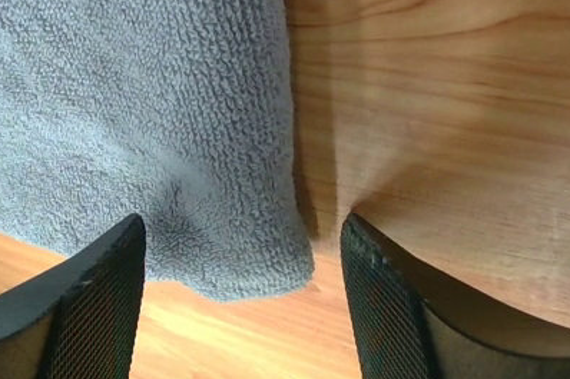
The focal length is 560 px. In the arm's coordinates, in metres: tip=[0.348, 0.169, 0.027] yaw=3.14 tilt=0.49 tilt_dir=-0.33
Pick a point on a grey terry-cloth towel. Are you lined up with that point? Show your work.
Grey terry-cloth towel: pixel (40, 6)
Where the gripper would land: (244, 229)
Error right in the picture ≈ -0.058 m
Error up in the picture ≈ 0.051 m
Picture right, in the arm's axes = (cos(yaw), sin(yaw)) = (cos(3.14), sin(3.14)) = (-1.000, 0.002)
Picture up, in the arm's axes = (-sin(yaw), cos(yaw)) = (-0.002, -1.000)
Move = error right · picture right + error up · picture up = -0.058 · (-1.000, 0.002) + 0.051 · (-0.002, -1.000) = (0.058, -0.051) m
Goal = tip + move = (0.348, 0.169) + (0.058, -0.051) = (0.406, 0.118) m
Distance to move = √(0.058² + (-0.051)²) = 0.077 m
Lined up (within 0.02 m)? 0.077 ≥ 0.02, so no
